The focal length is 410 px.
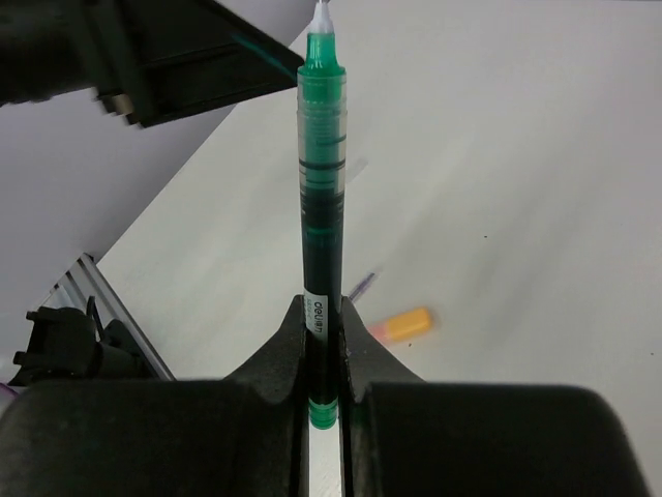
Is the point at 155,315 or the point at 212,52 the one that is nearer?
the point at 212,52

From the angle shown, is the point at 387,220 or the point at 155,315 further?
the point at 155,315

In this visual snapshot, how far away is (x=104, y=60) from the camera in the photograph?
17.6 centimetres

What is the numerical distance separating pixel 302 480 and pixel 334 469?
0.342 metres

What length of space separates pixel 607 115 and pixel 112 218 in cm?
76.6

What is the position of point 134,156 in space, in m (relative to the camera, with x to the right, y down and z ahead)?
(-0.348, -0.166, 0.719)

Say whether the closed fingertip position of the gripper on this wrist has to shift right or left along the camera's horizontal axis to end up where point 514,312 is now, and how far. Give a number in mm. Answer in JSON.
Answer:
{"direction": "right", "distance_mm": 173}

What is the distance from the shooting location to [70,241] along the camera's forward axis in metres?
0.706

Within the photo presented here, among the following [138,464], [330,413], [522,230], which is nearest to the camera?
[138,464]

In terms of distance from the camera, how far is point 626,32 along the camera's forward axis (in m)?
0.465

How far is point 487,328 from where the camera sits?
0.374 m

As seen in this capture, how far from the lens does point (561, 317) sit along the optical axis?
13.90 inches

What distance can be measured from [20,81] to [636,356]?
442 mm

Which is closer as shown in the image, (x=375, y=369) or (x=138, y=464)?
(x=138, y=464)

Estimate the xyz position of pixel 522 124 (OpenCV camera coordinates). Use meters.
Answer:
(0.224, -0.144, 0.464)

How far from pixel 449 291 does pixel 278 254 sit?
8.88 inches

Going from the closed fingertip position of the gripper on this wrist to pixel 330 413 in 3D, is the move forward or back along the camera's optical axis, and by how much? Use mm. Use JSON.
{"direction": "back", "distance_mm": 31}

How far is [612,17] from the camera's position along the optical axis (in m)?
0.483

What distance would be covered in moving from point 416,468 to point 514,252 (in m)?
0.408

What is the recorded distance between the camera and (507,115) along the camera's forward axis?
479mm

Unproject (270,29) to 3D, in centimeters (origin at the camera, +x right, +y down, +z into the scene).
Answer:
(-11.5, -42.9, 78.4)

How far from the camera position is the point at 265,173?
2.029ft

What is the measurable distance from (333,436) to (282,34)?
74.5 centimetres

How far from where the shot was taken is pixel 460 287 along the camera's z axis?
1.326 ft

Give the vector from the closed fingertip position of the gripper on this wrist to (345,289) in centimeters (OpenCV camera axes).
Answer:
(2.1, 2.4, 31.1)

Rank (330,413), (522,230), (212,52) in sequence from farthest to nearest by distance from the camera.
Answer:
(522,230)
(212,52)
(330,413)

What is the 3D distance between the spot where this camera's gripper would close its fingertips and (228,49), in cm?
12.6
